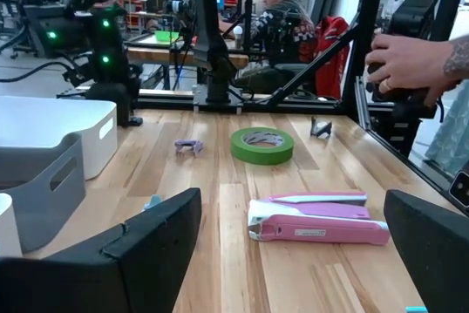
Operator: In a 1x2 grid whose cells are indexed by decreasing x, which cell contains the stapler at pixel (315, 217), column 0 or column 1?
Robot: column 0
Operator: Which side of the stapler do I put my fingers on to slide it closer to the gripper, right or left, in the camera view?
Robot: right
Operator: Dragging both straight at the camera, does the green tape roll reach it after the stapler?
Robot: yes
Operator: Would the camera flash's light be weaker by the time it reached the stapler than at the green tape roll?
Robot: no
